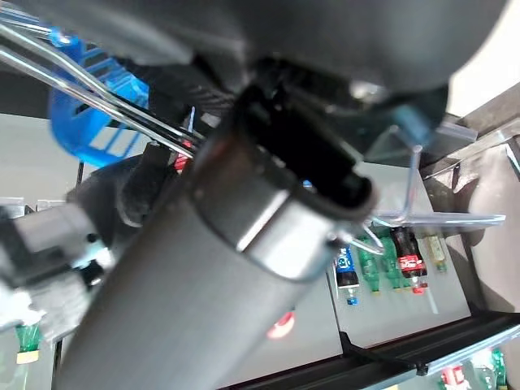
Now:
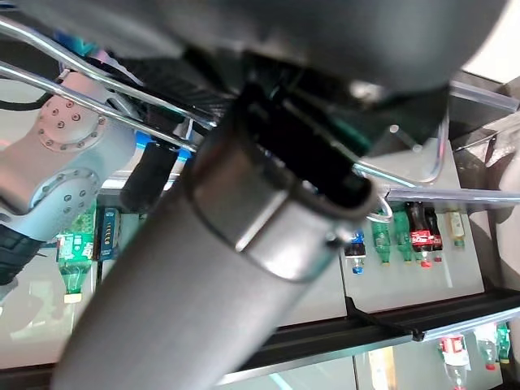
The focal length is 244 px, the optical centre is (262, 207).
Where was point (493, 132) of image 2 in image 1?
[456, 161]
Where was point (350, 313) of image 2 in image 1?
[346, 350]
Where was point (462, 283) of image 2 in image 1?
[449, 308]
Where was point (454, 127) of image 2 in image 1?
[423, 156]
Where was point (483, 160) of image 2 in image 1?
[450, 187]
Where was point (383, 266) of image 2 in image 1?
[373, 296]
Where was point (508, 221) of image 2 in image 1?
[481, 243]
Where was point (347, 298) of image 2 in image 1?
[341, 333]
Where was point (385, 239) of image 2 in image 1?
[373, 266]
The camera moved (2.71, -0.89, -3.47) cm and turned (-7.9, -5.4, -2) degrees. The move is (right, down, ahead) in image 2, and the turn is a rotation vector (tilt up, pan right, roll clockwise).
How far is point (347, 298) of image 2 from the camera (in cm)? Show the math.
Same point in image 1: (341, 333)
Lens distortion: small
With the camera's turn undone = (341, 333) rotated by (7.9, 5.4, 2) degrees = (358, 299)
Shift in x = 358 − 347 = 11 px
Pixels from centre = 358 − 262 = 96 px
Depth = (focal length × move right − pixels from centre × move ahead) ÷ shift = (244 × 2.71 − 96 × (-3.47)) ÷ 11 = (661.24 − (-333.12)) ÷ 11 = 994.36 ÷ 11 = 90.4 cm
